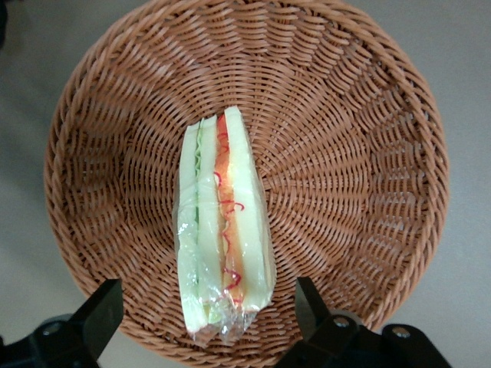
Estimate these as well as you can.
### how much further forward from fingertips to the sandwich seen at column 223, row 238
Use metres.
Close to 0.010 metres.

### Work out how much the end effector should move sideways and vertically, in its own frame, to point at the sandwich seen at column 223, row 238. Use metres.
Move the gripper 0.001 metres left and 0.022 metres up.

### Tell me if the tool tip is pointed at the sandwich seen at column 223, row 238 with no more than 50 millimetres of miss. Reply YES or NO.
YES

